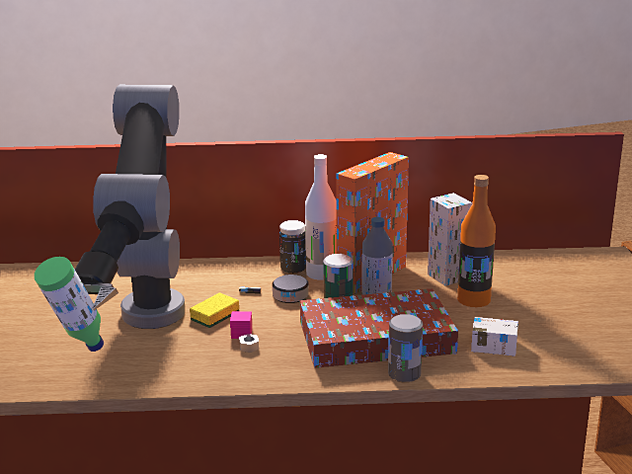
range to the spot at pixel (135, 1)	5.16 meters.
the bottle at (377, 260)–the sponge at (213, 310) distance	0.38 meters.
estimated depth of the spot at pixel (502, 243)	2.57 meters.
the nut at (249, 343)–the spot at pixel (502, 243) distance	0.90 meters.
